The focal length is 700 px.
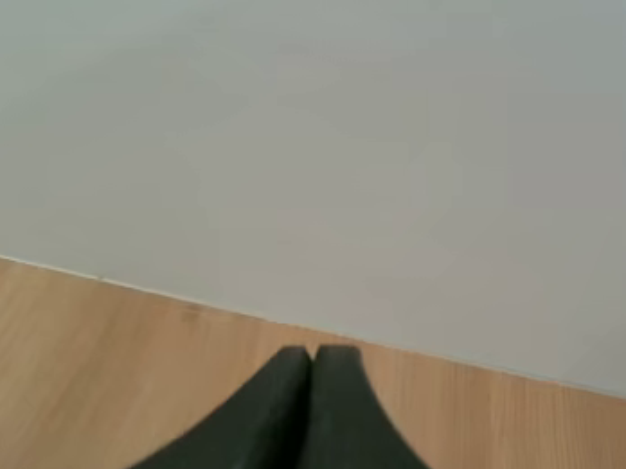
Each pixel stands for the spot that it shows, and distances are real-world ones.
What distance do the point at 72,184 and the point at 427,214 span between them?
0.23m

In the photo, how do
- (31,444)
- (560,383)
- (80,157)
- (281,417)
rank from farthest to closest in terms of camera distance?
(560,383)
(80,157)
(31,444)
(281,417)

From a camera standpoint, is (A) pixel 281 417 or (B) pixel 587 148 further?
(B) pixel 587 148

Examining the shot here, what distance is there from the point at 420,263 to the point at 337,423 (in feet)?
1.20

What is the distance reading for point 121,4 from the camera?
38.5 cm

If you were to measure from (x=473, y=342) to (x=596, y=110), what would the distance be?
0.628 feet

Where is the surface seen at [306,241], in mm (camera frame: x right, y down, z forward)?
(-3, 4, 459)

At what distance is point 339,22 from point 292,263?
0.17 m

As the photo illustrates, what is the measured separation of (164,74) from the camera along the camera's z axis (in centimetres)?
40.6

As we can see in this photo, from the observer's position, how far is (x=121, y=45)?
401 mm

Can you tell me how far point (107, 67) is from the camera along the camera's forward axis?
411 mm

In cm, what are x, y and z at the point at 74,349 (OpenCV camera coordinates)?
(-15.0, 7.2, 47.0)

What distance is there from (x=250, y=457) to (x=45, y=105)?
40.3 centimetres

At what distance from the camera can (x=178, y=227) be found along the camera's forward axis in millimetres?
474

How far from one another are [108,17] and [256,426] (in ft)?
1.16

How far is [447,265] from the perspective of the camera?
44.7cm

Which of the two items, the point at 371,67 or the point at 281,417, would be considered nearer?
the point at 281,417

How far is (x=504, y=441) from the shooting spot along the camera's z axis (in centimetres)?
44.8

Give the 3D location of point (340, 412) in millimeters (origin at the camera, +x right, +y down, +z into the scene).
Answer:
(4, 23, 94)

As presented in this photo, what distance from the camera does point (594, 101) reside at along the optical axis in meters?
0.36

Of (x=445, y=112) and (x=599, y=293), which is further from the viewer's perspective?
(x=599, y=293)

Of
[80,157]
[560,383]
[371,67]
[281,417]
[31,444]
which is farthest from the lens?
[560,383]

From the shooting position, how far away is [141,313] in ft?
1.65
